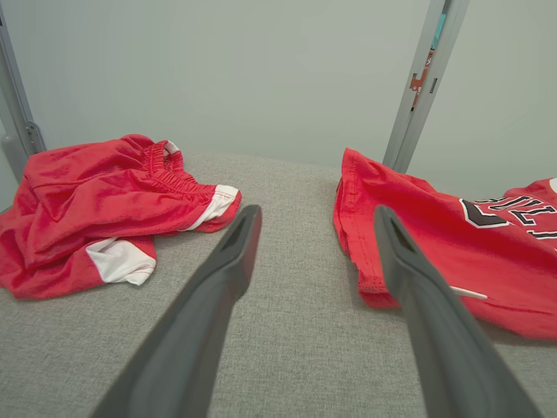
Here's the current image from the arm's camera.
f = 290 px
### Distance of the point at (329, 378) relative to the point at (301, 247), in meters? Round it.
Going straight from the point at (301, 247) to the point at (329, 378) covers 0.12 m.

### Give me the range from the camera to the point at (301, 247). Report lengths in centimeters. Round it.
Along the camera's viewing axis, the point at (301, 247) is 28 cm out.

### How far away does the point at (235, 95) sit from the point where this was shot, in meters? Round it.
The point at (235, 95) is at a depth of 0.70 m.

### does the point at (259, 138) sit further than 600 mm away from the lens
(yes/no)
yes

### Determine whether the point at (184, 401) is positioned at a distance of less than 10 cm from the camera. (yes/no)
yes

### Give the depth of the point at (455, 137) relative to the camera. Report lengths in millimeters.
In this image, the depth of the point at (455, 137) is roughly 682 mm.

